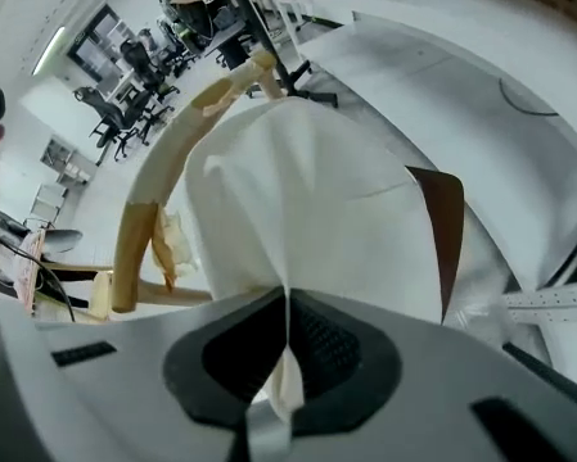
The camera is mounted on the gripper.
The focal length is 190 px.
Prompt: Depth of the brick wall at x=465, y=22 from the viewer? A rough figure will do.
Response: I can't see the brick wall here.

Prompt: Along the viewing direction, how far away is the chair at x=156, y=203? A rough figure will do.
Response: About 22 centimetres

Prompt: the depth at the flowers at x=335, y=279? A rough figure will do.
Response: I don't see any flowers in this image.

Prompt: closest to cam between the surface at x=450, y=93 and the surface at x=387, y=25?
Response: The surface at x=450, y=93

